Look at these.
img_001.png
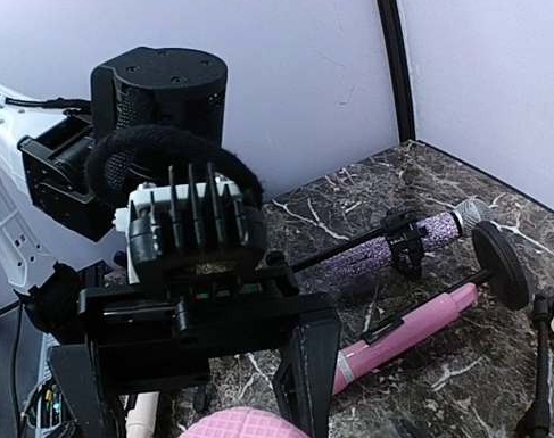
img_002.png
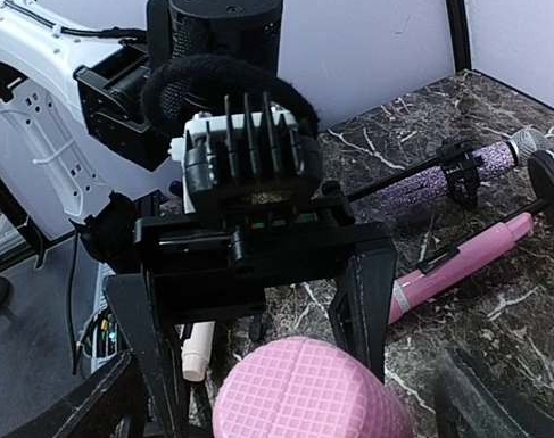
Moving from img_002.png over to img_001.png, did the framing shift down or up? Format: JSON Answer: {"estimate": "up"}
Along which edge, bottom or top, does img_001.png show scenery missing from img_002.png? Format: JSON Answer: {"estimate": "top"}
